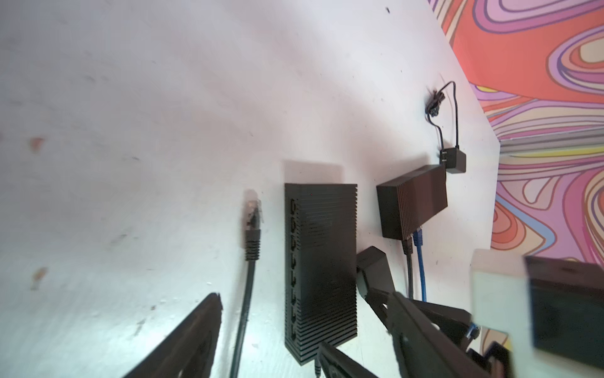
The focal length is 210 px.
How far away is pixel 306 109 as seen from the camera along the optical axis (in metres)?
0.21

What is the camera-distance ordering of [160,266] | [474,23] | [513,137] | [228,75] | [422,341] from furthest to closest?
[513,137], [474,23], [228,75], [160,266], [422,341]

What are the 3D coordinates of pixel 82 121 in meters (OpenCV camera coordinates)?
(-0.124, -0.033, 0.117)

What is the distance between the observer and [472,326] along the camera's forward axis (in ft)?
0.52

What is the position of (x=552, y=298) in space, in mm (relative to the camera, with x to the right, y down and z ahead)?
(100, 43, 86)

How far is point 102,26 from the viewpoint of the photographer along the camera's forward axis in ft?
0.40

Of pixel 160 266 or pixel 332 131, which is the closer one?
pixel 160 266

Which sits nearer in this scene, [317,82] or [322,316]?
[322,316]

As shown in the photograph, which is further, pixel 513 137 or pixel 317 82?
pixel 513 137

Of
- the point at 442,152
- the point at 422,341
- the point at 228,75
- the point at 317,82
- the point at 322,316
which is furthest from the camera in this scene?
the point at 442,152

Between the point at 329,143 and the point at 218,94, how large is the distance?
0.12 meters

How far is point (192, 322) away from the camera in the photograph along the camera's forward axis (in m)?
0.07

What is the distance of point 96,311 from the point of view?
0.397 feet

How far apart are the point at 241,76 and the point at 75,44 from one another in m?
0.09

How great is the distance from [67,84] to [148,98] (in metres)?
0.04

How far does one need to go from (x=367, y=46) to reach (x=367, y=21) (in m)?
0.03

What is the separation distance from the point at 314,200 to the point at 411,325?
0.12 metres

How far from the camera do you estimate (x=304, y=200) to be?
175 millimetres

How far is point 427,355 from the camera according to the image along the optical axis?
0.220 ft

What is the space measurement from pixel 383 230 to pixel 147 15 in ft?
0.97

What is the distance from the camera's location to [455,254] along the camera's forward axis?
427mm

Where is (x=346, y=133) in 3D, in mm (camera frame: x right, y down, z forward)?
(48, -55, 241)

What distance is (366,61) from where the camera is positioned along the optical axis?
262mm
